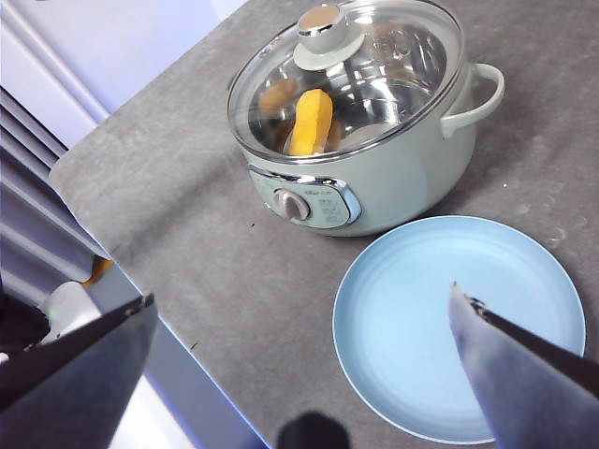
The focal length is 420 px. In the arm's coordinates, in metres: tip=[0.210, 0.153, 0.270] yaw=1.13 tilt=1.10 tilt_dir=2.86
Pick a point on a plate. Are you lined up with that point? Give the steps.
Plate: pixel (398, 355)
Spot straight below the gripper: below the picture
Gap right in the picture ~ 0.010 m
Gap up in the picture ~ 0.085 m
Picture right, in the arm's axes = (cos(yaw), sin(yaw)) = (cos(1.13), sin(1.13)) = (0.427, 0.904)
Picture up, in the arm's axes = (-sin(yaw), cos(yaw)) = (-0.904, 0.427)
Move = gap right * picture right + gap up * picture up = 0.010 * (0.427, 0.904) + 0.085 * (-0.904, 0.427) = (-0.073, 0.045) m
New position = tip + move = (0.210, 0.153) + (-0.073, 0.045) = (0.137, 0.198) m
Length of the move = sqrt((-0.073)**2 + 0.045**2) = 0.086 m
Lined up (within 0.02 m)? 0.086 >= 0.02, so no
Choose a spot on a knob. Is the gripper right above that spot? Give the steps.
Knob: pixel (292, 205)
Spot straight below the gripper: below the picture
Gap right in the picture ~ -0.065 m
Gap up in the picture ~ 0.207 m
Picture right, in the arm's axes = (cos(yaw), sin(yaw)) = (cos(1.13), sin(1.13)) = (0.427, 0.904)
Picture up, in the arm's axes = (-sin(yaw), cos(yaw)) = (-0.904, 0.427)
Move = gap right * picture right + gap up * picture up = -0.065 * (0.427, 0.904) + 0.207 * (-0.904, 0.427) = (-0.215, 0.030) m
New position = tip + move = (0.210, 0.153) + (-0.215, 0.030) = (-0.005, 0.183) m
Length of the move = sqrt((-0.215)**2 + 0.030**2) = 0.217 m
Lined up (within 0.02 m)? 0.217 >= 0.02, so no
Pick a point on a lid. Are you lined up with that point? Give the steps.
Lid: pixel (369, 65)
Spot straight below the gripper: below the picture
Gap right in the picture ~ 0.027 m
Gap up in the picture ~ 0.390 m
Picture right, in the arm's axes = (cos(yaw), sin(yaw)) = (cos(1.13), sin(1.13)) = (0.427, 0.904)
Picture up, in the arm's axes = (-sin(yaw), cos(yaw)) = (-0.904, 0.427)
Move = gap right * picture right + gap up * picture up = 0.027 * (0.427, 0.904) + 0.390 * (-0.904, 0.427) = (-0.341, 0.191) m
New position = tip + move = (0.210, 0.153) + (-0.341, 0.191) = (-0.131, 0.344) m
Length of the move = sqrt((-0.341)**2 + 0.191**2) = 0.391 m
Lined up (within 0.02 m)? 0.391 >= 0.02, so no
